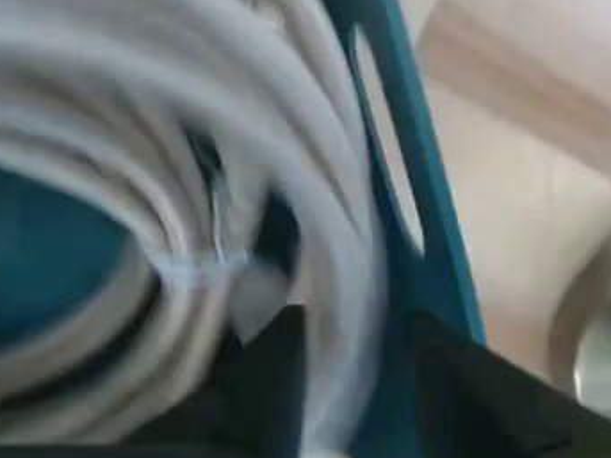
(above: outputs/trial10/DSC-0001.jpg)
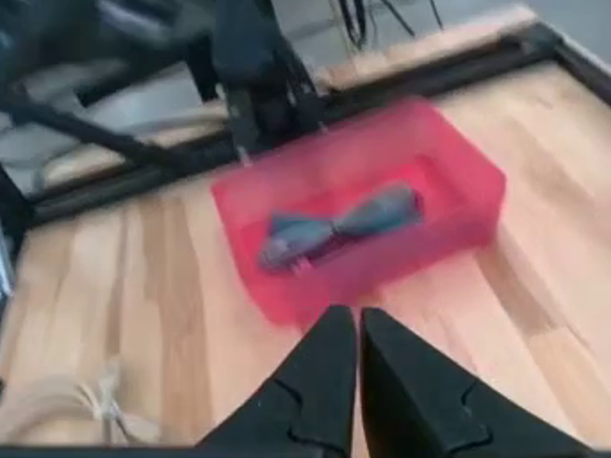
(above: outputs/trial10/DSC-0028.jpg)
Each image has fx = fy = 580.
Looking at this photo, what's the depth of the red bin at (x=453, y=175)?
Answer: ~62.0 cm
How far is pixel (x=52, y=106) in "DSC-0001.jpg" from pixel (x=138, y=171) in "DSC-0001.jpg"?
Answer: ~2.2 cm
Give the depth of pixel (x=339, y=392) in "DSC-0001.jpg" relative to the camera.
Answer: ~12.9 cm
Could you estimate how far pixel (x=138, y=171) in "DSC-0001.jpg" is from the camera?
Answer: ~12.8 cm
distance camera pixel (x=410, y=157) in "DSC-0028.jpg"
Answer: ~67.0 cm
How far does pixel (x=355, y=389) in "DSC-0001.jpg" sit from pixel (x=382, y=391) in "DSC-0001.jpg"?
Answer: ~0.7 cm
